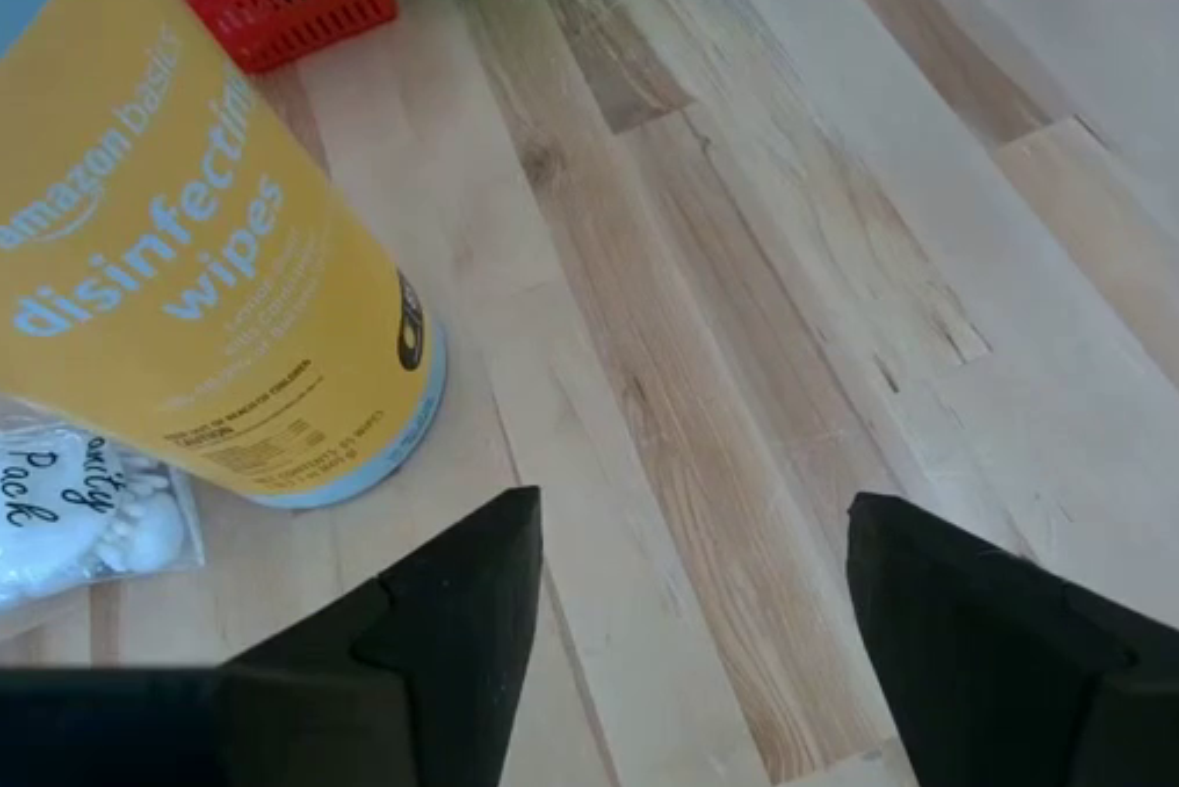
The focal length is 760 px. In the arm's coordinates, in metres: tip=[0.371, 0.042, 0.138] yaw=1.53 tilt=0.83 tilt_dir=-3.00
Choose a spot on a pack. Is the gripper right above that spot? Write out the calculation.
Pack: pixel (49, 511)
Going straight down, the gripper lands at: (746, 647)
Error right in the image ≈ -0.249 m
Error up in the image ≈ 0.048 m
Image right, in the arm's axes = (cos(yaw), sin(yaw)) = (cos(1.53), sin(1.53)) = (0.041, 0.999)
Image up, in the arm's axes = (-sin(yaw), cos(yaw)) = (-0.999, 0.041)
Move = error right × image right + error up × image up = -0.249 × (0.041, 0.999) + 0.048 × (-0.999, 0.041) = (-0.058, -0.247) m
New position = tip + move = (0.371, 0.042) + (-0.058, -0.247) = (0.313, -0.205) m
Distance to move = √((-0.058)² + (-0.247)²) = 0.254 m
Lined up (within 0.02 m)? 0.254 ≥ 0.02, so no
